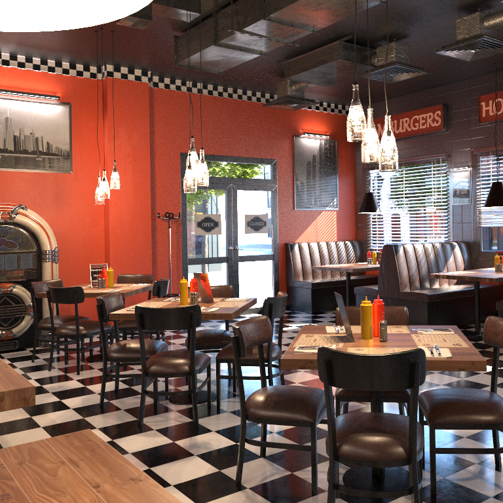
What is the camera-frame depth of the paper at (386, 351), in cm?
286.7
